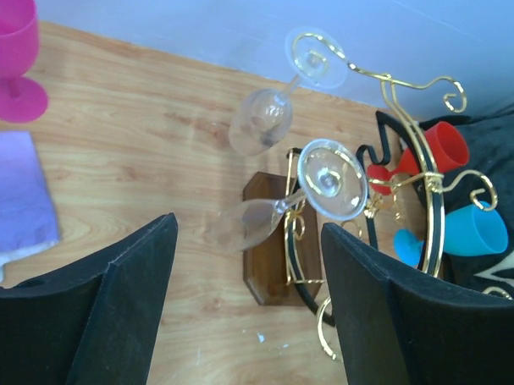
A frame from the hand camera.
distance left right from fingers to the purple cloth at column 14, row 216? Left: 272 mm.
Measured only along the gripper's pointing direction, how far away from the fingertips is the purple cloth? About 128 mm.
